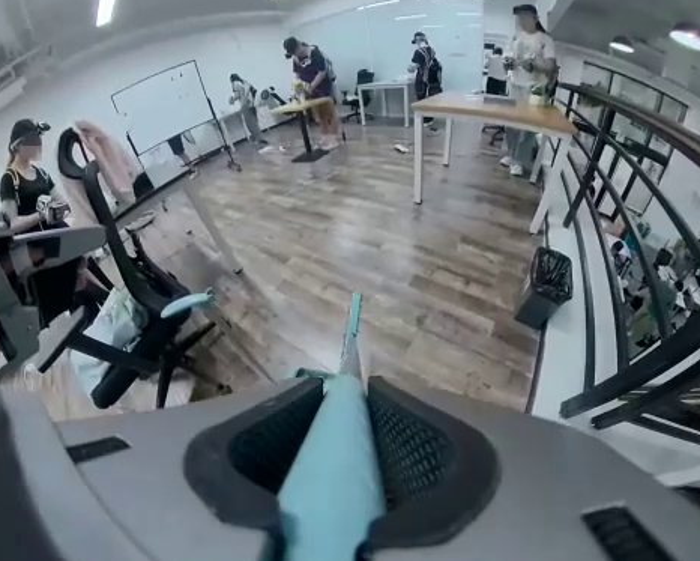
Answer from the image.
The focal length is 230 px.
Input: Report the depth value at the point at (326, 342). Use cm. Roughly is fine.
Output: Around 109 cm.
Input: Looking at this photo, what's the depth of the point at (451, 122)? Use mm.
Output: The point at (451, 122) sits about 1859 mm away.
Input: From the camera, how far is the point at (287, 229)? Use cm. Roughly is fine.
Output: The point at (287, 229) sits about 177 cm away.
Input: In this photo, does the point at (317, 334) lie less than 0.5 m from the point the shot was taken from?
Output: Nope
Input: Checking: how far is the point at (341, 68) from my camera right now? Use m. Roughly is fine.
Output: Roughly 3.95 m.
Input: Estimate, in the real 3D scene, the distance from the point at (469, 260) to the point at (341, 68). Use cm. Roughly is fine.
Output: It comes to 546 cm.
